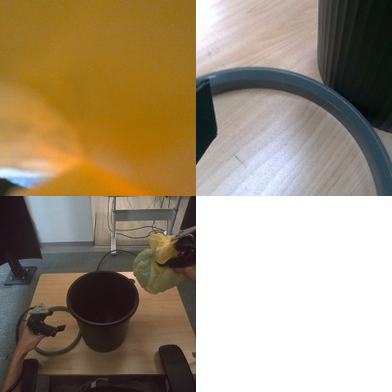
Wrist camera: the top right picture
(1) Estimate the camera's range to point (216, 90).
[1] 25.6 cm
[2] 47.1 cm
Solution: 1
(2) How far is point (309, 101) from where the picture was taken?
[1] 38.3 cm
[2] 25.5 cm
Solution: 2
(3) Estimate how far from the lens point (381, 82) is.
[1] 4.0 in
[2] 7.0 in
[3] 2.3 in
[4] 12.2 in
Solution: 2
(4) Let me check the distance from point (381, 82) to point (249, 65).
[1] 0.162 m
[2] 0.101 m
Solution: 1
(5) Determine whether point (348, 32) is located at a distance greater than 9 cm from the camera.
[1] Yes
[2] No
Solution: 1
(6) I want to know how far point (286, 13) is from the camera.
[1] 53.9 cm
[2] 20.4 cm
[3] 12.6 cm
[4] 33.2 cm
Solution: 4
